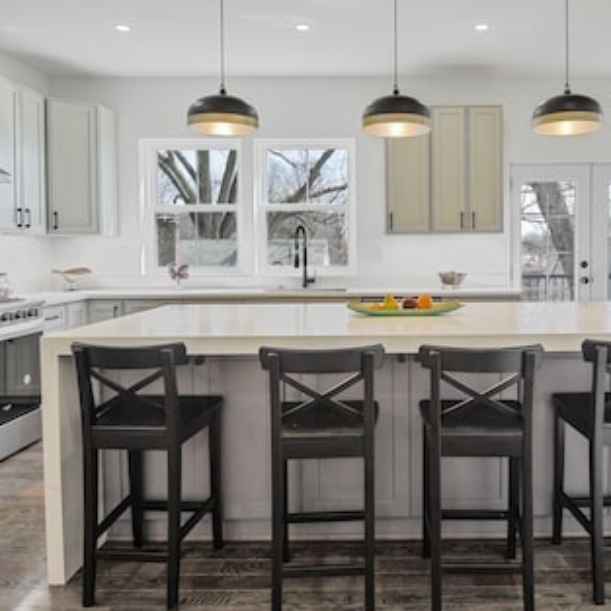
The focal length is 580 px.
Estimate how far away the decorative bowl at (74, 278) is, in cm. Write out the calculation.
Edge pixels: (52, 273), (92, 269)
Physical size ≈ 34.8 cm
Apparent size = √((92 - 52)² + (273 - 269)²) = 40 px
Distance from the camera = focal length × physical size / apparent size = 580 × 34.8 / 40 = 504.6 cm
